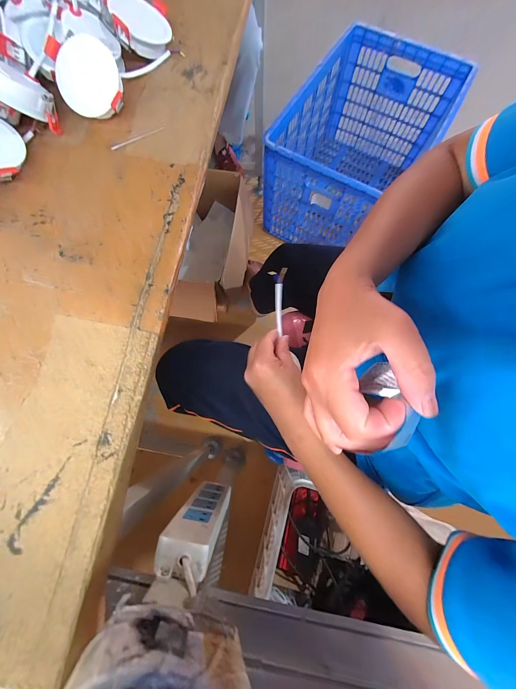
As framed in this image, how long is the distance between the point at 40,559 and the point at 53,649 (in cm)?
5.7

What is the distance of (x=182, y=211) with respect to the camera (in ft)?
0.920

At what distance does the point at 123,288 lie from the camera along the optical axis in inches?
9.99

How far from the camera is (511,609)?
6.83 inches

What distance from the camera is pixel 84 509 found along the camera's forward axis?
0.210 metres

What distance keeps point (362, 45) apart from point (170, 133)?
1212 millimetres

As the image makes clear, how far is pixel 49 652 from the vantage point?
0.612 feet

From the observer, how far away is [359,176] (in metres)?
1.244

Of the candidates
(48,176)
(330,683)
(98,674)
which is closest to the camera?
(98,674)

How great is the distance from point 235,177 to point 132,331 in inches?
34.91

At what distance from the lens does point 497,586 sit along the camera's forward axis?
0.609 ft

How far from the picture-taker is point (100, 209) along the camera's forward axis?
0.283 meters

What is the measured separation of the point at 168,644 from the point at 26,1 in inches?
26.50

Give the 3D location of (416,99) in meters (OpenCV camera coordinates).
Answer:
(0.624, -0.969, 1.014)

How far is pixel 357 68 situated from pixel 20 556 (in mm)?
1625

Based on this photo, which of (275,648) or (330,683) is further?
(275,648)

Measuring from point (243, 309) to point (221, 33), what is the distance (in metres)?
0.779

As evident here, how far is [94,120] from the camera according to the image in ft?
0.997

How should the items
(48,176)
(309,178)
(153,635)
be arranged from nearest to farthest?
(153,635), (48,176), (309,178)

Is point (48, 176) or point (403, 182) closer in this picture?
point (403, 182)

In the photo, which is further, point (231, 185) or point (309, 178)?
point (231, 185)

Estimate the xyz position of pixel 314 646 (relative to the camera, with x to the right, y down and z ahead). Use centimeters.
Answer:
(5.5, 30.0, 26.8)

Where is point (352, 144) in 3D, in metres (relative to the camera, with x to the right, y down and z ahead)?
(0.459, -0.982, 1.259)
